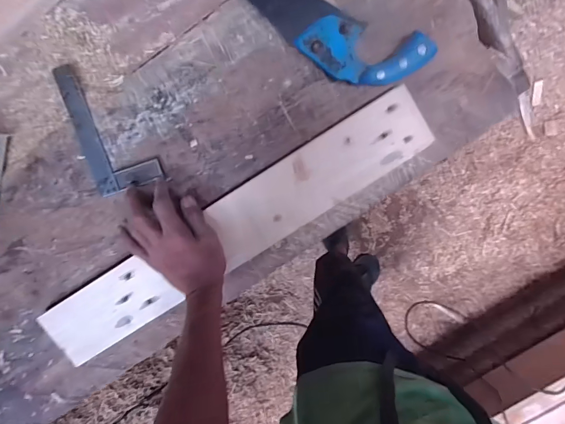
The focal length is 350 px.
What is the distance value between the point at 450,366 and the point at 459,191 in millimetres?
645

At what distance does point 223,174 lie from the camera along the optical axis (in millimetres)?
517

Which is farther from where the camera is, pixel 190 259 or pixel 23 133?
pixel 23 133

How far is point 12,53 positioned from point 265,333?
3.449 ft

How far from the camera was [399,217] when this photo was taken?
1.24 metres

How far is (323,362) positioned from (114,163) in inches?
18.92

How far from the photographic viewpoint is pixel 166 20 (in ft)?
1.63

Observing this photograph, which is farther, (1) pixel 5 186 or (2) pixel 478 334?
(2) pixel 478 334

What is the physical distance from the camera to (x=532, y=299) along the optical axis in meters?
1.28

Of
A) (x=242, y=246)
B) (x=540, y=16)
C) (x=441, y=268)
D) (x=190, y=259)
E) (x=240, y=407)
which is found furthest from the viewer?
(x=441, y=268)

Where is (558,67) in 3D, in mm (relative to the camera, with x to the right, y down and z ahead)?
(815, -427, 1031)

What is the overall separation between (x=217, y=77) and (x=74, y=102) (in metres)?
0.21

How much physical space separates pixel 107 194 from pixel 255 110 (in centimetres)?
24.6

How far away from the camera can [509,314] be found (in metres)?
1.28

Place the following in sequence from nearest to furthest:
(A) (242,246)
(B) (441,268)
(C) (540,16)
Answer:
(A) (242,246), (C) (540,16), (B) (441,268)

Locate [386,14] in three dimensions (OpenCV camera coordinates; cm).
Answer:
(14.2, -26.9, 47.6)

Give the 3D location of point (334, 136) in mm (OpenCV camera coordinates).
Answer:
(73, -105, 486)

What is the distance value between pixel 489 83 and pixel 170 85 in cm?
45.1

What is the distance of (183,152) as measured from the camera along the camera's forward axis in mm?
510

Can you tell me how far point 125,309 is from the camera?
0.53 meters

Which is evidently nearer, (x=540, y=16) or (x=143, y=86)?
(x=143, y=86)

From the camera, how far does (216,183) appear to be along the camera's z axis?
51.8 centimetres

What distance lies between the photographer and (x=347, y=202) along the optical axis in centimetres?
52.7
